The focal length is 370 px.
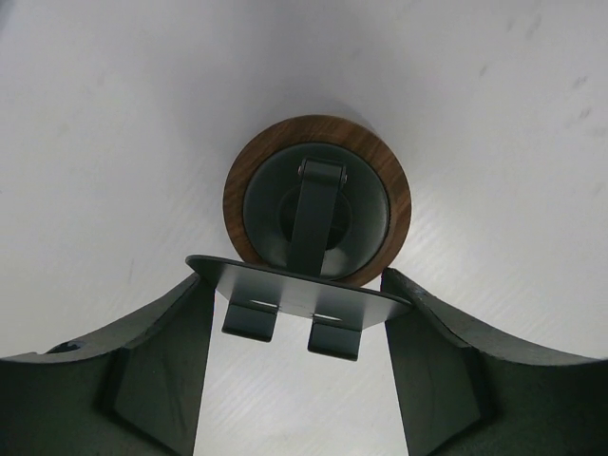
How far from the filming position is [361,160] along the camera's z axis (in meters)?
0.172

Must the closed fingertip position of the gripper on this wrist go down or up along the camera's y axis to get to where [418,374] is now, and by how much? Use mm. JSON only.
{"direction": "down", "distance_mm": 21}

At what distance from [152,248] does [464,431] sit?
0.191m

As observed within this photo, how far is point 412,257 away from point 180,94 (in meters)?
0.153

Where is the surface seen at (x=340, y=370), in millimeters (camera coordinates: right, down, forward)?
(22, 89, 244)

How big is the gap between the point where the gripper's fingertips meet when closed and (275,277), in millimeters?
43

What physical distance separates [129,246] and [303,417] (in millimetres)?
163

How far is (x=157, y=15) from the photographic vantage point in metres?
0.175

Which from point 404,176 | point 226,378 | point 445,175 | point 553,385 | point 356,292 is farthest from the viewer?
point 226,378

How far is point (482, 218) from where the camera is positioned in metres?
0.206

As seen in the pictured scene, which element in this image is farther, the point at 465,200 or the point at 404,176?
the point at 465,200

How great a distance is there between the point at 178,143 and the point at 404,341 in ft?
0.494

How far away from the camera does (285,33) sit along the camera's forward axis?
0.580 ft

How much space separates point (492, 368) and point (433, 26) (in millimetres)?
169

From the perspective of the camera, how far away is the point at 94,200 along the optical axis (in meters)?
0.207

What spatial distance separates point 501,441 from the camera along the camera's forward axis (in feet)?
0.205

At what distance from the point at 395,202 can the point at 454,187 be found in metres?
0.045

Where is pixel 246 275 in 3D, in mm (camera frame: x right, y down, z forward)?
(-18, 13, 112)

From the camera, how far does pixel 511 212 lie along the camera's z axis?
205 millimetres

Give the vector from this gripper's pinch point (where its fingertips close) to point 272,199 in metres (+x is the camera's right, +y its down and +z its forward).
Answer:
(-0.014, -0.033, 0.022)

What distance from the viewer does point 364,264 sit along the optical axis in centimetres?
17.5

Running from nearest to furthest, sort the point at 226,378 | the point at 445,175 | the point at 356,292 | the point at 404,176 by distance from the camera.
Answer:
the point at 356,292 < the point at 404,176 < the point at 445,175 < the point at 226,378

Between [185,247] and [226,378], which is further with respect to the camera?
[226,378]

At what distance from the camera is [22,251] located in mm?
220

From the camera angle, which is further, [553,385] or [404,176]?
[404,176]

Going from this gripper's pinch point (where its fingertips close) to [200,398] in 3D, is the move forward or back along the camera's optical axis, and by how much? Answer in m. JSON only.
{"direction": "back", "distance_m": 0.031}

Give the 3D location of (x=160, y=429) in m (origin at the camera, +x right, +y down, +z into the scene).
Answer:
(-0.034, 0.045, 0.085)
